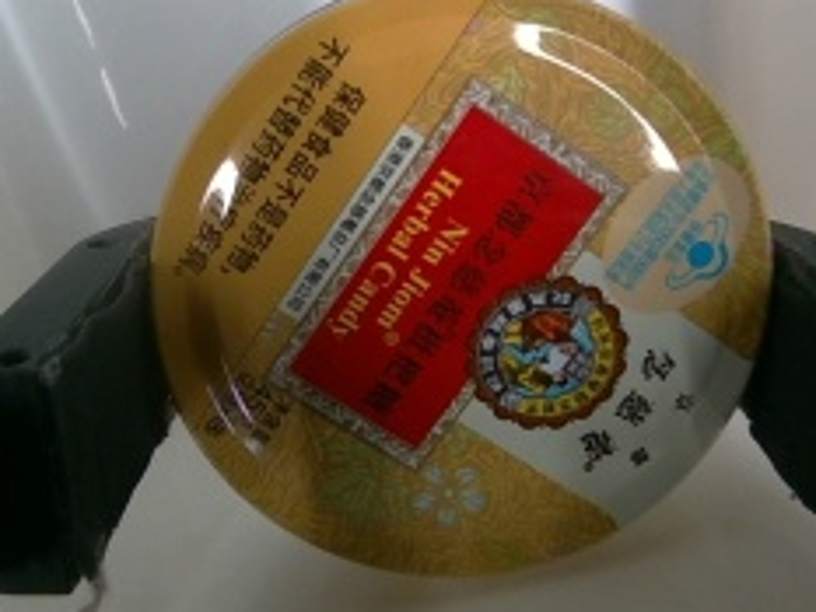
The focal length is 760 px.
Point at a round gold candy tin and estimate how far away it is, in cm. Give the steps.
Location: (464, 243)
Endpoints: (155, 276), (768, 276)
Size in the image = 768 - 155 = 613 px
Real size ~ 6.7 cm
Distance from the camera = focal length * real size / size in the image = 760 * 6.7 / 613 = 8.3 cm
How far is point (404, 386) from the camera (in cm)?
8.4
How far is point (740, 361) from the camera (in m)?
0.084
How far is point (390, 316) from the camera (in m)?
0.082
